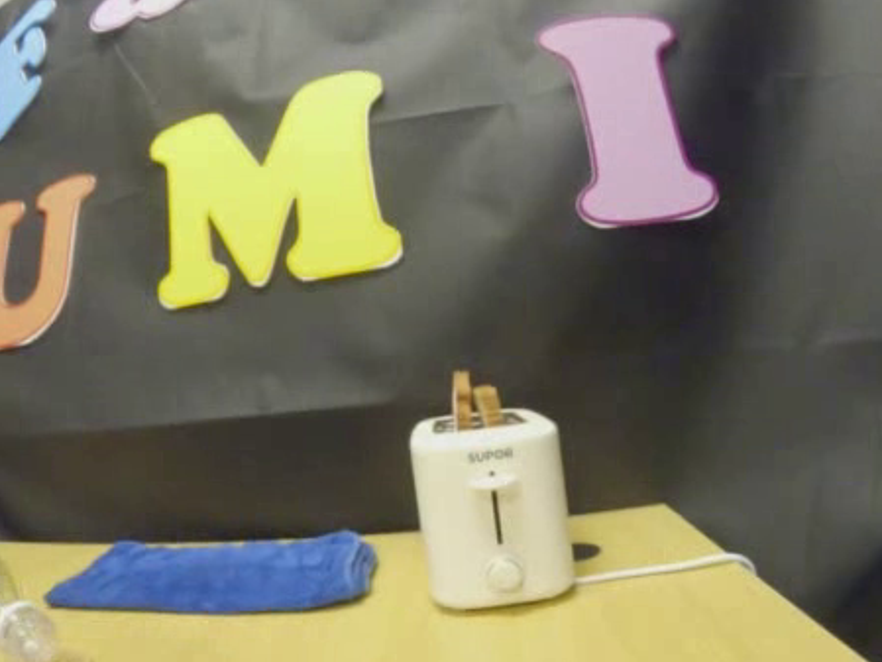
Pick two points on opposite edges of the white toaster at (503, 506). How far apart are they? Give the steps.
Real span ≈ 12.1 cm
Edge pixels: (420, 517), (564, 499)
Span in the image = √((564 - 420)² + (517 - 499)²) = 145 px
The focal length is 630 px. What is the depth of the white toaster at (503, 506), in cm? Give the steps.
Distance from the camera = focal length · real span / span in the image = 630 · 12.1 / 145 = 52.6 cm
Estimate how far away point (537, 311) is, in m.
0.70
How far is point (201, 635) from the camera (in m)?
0.48
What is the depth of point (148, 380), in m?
0.79
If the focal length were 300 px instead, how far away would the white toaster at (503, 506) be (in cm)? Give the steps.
Distance from the camera = focal length · real span / span in the image = 300 · 12.1 / 145 = 25.0 cm
